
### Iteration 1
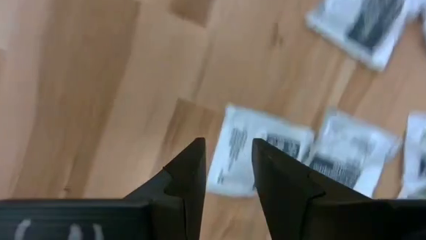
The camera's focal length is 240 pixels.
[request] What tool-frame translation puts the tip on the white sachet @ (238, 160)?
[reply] right 0.7 cm, then down 1.9 cm, then forward 2.3 cm

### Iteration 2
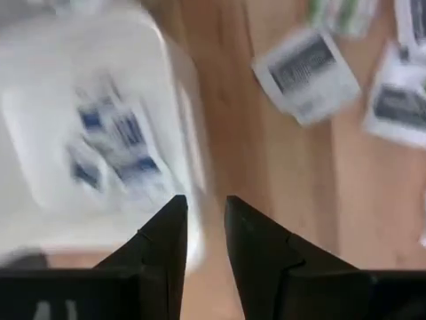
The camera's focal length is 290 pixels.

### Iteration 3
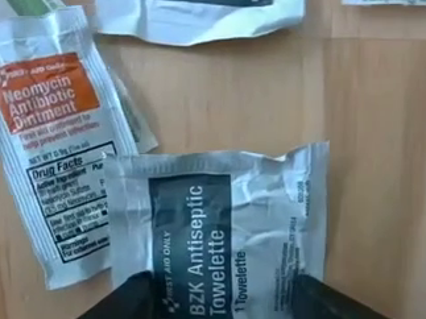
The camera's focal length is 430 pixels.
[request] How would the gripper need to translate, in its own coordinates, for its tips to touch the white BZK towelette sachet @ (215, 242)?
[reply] left 0.3 cm, then up 1.6 cm, then back 0.1 cm

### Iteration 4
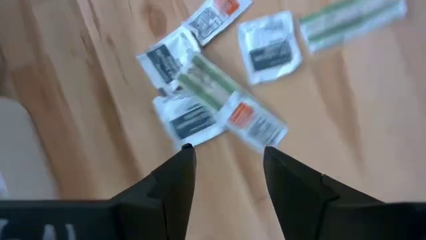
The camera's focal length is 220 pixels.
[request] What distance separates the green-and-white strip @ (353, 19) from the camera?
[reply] 19.4 cm
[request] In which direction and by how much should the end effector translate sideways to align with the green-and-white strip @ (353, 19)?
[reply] right 11.6 cm
